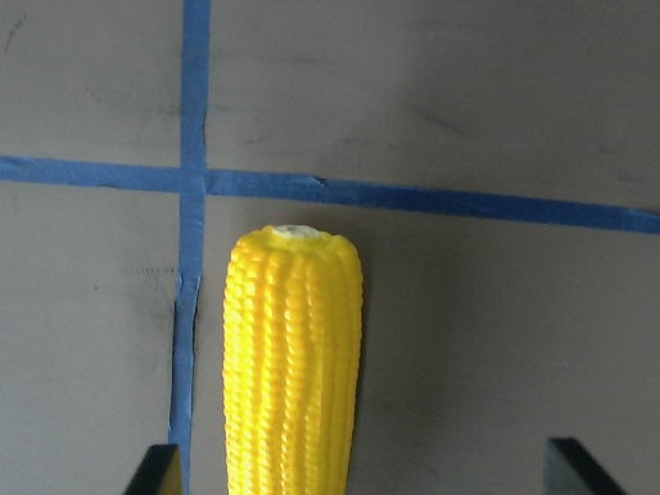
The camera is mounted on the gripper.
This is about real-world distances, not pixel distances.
distance from point [488, 17] to point [484, 493]: 20.3 cm
depth at point [290, 148]: 23.2 cm
lens-to-point [484, 493] distance: 27.1 cm
distance from camera to point [584, 279]: 24.6 cm
dist point [290, 148] to point [171, 336]: 9.4 cm
estimated depth of point [488, 17]: 22.0 cm
point [497, 136] distance from lens: 23.1 cm
